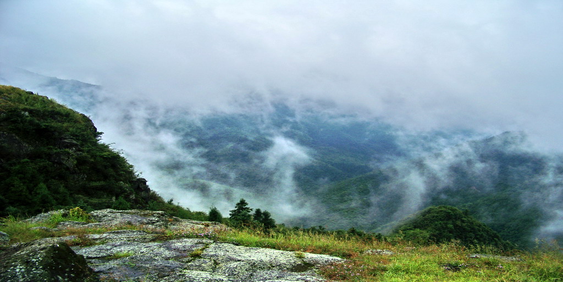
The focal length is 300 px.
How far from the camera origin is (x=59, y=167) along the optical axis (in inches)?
1142

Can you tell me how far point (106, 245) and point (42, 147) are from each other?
27334 mm

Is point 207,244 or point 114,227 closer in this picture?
point 207,244

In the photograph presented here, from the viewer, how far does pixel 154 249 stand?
336 inches

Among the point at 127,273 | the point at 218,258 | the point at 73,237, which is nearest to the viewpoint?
the point at 127,273

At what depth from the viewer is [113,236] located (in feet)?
33.1

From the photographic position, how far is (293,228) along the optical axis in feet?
92.9

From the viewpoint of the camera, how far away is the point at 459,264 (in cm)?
861

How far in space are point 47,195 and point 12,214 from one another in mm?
4035

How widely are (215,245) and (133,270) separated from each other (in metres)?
2.98

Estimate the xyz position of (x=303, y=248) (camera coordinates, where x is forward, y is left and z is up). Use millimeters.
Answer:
(10078, -721, -3549)

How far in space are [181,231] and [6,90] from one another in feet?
120

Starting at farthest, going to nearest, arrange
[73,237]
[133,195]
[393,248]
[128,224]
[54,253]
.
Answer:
[133,195] > [128,224] > [393,248] > [73,237] > [54,253]

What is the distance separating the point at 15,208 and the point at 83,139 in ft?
50.5

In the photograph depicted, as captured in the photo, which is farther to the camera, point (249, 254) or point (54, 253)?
point (249, 254)

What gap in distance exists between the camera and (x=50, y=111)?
34188mm

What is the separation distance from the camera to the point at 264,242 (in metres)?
10.3

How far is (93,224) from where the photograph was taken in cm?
1324

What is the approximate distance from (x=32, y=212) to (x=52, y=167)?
7.47 meters

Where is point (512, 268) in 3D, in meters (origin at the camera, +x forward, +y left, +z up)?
(8.03, -6.10, -3.37)

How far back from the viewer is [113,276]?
629 centimetres

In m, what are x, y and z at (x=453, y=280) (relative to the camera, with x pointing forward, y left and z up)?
(7.05, -4.00, -3.23)
